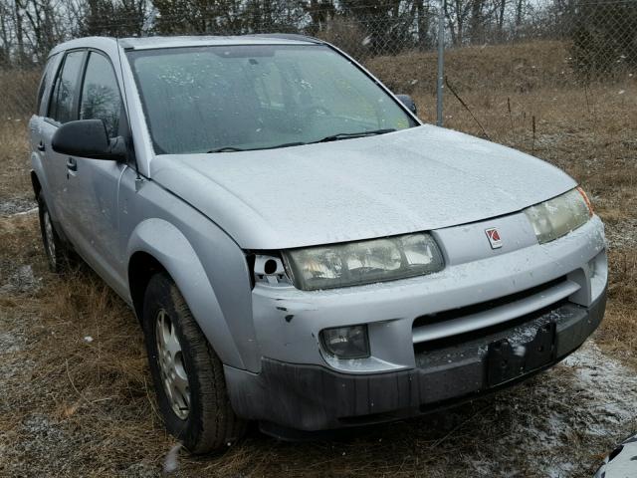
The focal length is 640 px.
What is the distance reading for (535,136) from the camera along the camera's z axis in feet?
28.2

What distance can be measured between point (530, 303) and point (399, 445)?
2.76 ft

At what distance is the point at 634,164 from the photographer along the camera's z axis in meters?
6.98

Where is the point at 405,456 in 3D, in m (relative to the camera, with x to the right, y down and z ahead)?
(0.35, 0.87, 2.55)

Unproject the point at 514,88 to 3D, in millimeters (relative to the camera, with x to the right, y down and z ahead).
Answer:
(3966, -3058, 12961)

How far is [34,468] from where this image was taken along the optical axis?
2598 millimetres

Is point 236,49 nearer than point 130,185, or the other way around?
point 130,185

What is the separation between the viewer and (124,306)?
13.5ft

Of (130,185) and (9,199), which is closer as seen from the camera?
(130,185)

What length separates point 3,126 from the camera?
38.9ft

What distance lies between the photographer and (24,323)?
404 cm

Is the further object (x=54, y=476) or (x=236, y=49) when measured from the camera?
(x=236, y=49)

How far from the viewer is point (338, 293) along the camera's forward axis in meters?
1.95

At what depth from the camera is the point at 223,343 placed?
2146mm

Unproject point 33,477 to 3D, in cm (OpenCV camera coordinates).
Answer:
(-113, 95, 254)

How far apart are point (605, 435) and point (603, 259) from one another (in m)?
0.73

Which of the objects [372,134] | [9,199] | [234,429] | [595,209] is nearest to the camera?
[234,429]

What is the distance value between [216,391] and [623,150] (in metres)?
6.80

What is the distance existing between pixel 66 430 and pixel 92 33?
999 centimetres

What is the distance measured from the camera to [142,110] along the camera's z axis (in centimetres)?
290

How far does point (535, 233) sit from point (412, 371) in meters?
0.72

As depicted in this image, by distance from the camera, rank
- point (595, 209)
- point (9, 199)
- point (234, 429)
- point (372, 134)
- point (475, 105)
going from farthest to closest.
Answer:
point (475, 105) → point (9, 199) → point (595, 209) → point (372, 134) → point (234, 429)

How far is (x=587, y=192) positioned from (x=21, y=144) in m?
8.98
